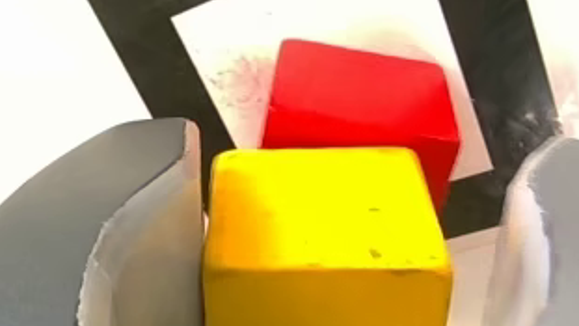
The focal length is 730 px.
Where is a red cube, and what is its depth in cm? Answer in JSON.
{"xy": [362, 101], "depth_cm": 15.7}
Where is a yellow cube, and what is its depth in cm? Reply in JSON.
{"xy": [324, 278], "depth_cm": 11.1}
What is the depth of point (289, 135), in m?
0.154
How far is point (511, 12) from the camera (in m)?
0.169
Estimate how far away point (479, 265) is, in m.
0.209
